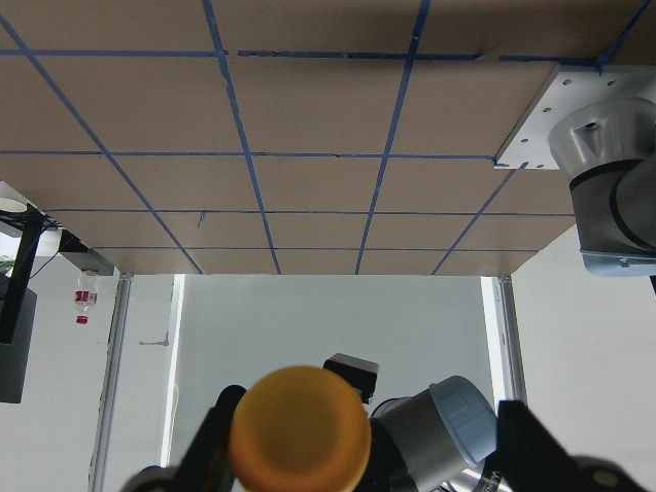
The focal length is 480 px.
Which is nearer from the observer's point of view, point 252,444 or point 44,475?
point 252,444

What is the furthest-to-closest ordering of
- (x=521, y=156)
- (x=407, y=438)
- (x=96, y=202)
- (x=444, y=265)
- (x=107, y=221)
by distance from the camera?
(x=444, y=265)
(x=107, y=221)
(x=96, y=202)
(x=521, y=156)
(x=407, y=438)

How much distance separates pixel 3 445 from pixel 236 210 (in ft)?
7.643

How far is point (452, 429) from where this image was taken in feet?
1.339

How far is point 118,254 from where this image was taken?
52.06 inches

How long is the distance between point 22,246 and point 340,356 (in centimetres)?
121.0

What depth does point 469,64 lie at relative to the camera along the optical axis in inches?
24.35

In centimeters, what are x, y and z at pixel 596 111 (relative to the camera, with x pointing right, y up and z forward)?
(38.2, 19.1, 67.7)

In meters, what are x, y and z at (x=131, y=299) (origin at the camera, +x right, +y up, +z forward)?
(-0.611, -0.165, 1.490)

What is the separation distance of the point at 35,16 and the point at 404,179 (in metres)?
0.620

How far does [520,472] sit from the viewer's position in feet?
0.427

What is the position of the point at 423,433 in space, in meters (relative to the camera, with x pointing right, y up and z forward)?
(0.081, -0.160, 0.406)

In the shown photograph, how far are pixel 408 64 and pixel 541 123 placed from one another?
248mm

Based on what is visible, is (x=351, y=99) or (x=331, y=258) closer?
(x=351, y=99)

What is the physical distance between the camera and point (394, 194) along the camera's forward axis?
3.201ft

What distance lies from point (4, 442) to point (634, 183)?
2992 millimetres

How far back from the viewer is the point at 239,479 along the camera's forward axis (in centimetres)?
13.2

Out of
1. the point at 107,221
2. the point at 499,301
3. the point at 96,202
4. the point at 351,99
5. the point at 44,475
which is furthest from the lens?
the point at 44,475

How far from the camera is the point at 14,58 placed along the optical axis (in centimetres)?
60.3

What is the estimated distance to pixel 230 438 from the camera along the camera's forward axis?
135mm

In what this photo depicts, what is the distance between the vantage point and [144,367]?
2.556 m

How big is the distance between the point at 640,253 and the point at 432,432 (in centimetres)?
40.1

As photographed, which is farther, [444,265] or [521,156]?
[444,265]
